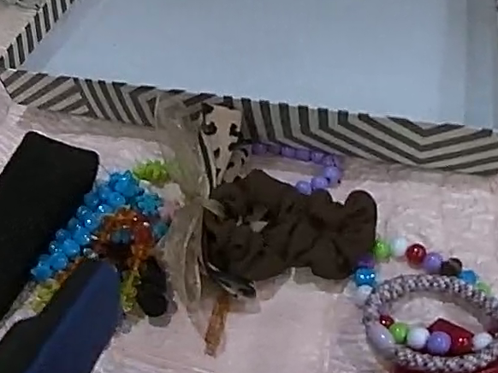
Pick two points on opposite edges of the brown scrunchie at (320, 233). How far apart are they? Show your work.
Physical span ≈ 7.6 cm
Edges: (205, 216), (371, 249)
Span in pixels = sqrt((371 - 205)^2 + (249 - 216)^2) = 169 px
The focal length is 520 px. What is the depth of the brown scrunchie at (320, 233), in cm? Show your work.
Distance = focal length * physical span / span in pixels = 520 * 7.6 / 169 = 23.4 cm
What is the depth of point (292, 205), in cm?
24.5
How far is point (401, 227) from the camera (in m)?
0.25
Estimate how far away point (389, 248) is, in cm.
23.9
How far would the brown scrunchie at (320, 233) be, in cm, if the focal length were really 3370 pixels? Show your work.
Distance = focal length * physical span / span in pixels = 3370 * 7.6 / 169 = 151.6 cm
